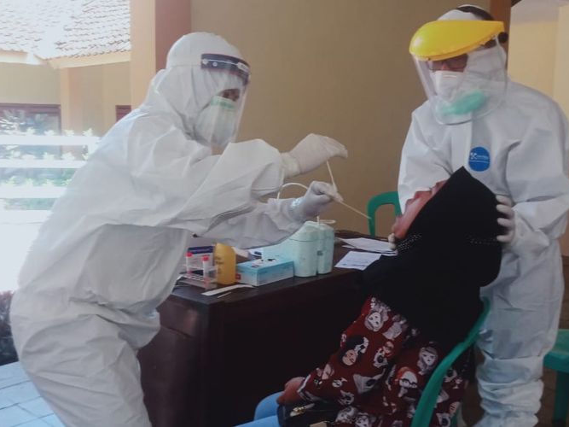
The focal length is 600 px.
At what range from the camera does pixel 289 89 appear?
3125 millimetres

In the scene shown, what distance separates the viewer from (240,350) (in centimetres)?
190

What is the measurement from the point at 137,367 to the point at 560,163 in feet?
3.98

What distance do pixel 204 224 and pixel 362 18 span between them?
8.27ft

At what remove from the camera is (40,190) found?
477 cm

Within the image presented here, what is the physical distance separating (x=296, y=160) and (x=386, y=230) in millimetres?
2597

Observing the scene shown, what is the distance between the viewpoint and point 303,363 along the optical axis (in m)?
2.15

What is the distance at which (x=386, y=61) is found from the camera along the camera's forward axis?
365 centimetres

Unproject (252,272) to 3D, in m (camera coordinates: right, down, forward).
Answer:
(-0.11, 0.19, 1.96)

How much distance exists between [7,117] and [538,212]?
7.57 meters

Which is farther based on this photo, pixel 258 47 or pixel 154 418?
pixel 258 47

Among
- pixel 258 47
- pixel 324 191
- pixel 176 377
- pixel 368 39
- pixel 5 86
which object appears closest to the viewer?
pixel 324 191

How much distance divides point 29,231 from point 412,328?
444 centimetres

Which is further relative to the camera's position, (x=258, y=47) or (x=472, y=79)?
(x=258, y=47)

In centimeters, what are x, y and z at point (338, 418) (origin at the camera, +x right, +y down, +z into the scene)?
(12, 45, 131)

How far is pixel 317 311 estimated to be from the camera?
2.14 m

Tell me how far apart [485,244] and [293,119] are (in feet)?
6.49

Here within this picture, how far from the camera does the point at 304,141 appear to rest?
4.76 ft

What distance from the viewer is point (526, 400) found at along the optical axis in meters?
1.61

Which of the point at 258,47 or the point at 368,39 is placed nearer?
the point at 258,47

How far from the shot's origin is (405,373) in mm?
1253

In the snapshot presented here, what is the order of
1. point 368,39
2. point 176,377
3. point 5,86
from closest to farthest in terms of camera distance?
point 176,377 → point 368,39 → point 5,86

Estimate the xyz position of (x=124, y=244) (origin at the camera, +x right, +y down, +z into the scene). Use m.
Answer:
(-0.38, 0.07, 1.41)
